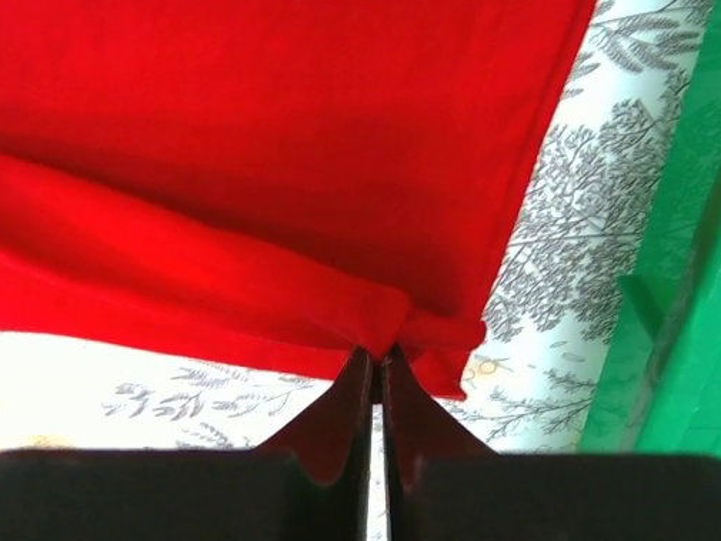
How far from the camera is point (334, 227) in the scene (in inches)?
7.23

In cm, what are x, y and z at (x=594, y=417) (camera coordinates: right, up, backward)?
(9.2, -5.8, -21.5)

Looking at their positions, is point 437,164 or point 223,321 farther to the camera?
point 223,321

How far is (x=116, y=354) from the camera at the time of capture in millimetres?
225

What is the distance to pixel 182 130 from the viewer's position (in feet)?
0.557

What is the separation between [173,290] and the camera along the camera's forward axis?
195mm

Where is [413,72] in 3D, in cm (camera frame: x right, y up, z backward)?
(1.5, 5.5, -15.6)

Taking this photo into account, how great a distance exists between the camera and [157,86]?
0.535 feet

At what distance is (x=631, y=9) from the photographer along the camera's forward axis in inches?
5.67

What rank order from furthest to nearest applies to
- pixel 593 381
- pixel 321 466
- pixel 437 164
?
pixel 593 381
pixel 437 164
pixel 321 466

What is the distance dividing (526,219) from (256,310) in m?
0.095

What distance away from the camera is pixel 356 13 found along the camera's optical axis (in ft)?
0.489

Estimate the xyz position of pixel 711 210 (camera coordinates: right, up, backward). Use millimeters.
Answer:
(74, 13, -114)

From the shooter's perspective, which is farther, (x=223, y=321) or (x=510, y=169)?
(x=223, y=321)

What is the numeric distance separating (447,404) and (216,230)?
0.383ft

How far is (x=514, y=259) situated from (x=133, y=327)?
0.460 feet

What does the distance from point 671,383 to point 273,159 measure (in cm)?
12.6

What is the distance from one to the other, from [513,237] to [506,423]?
9.1 cm

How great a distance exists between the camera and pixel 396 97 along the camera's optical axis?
16.0 centimetres

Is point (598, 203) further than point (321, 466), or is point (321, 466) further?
point (598, 203)

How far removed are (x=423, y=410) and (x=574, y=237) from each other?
4.40 inches

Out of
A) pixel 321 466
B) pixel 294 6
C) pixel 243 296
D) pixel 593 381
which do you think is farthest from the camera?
pixel 593 381

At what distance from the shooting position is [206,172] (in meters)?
0.176
